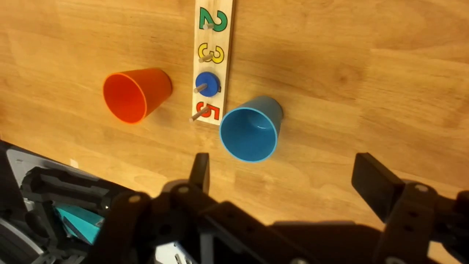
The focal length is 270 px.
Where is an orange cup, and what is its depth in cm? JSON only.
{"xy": [129, 103], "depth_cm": 42.6}
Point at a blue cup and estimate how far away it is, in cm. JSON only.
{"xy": [250, 125], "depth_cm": 41.9}
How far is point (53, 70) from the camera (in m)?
0.536
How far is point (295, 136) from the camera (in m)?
0.411
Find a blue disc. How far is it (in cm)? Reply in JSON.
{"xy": [207, 78], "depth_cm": 39.6}
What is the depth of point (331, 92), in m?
0.364
